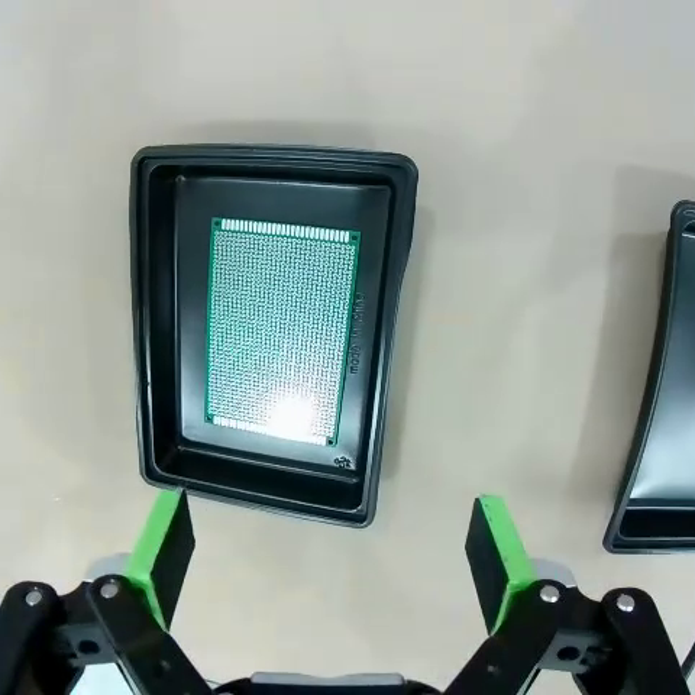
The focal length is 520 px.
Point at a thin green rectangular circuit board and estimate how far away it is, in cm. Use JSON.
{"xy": [283, 278], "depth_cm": 26.5}
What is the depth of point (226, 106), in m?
0.244
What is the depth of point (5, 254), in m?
0.295
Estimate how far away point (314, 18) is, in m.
0.222
